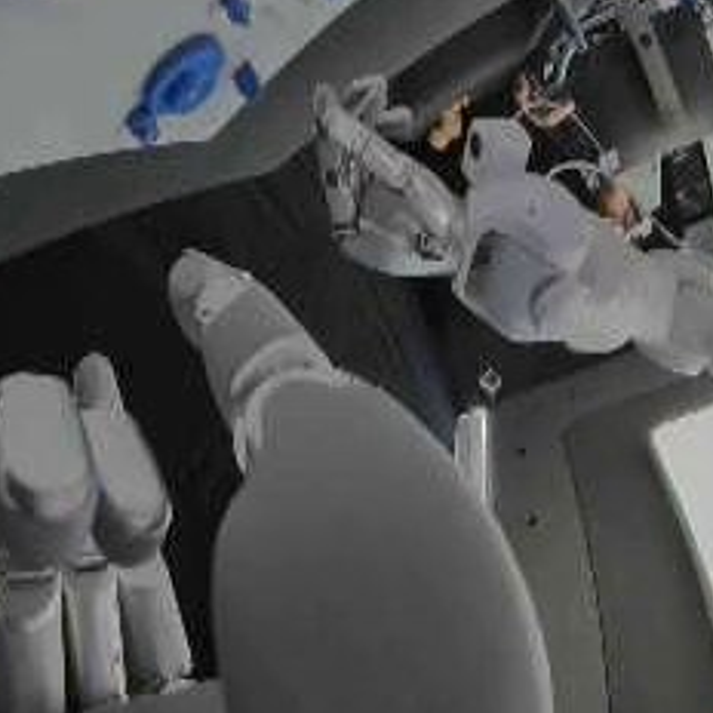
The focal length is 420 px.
**Next: depth of the spot at x=557, y=388 minus depth of the spot at x=145, y=170. [feet] A rough figure will do.**
8

**Next: depth of the spot at x=530, y=425 minus depth of the spot at x=459, y=81. [feet] A rough figure will do.**
4

**Next: depth of the spot at x=474, y=53 minus depth of the spot at x=121, y=152. [feet] A rough figure will do.**
3

**How far does the camera sit from the spot at x=484, y=434? [feet] A rough figure will do.**
9

**Now find how far the spot at x=474, y=53 is from the spot at x=121, y=152. [feet] A rough figure will do.**
5

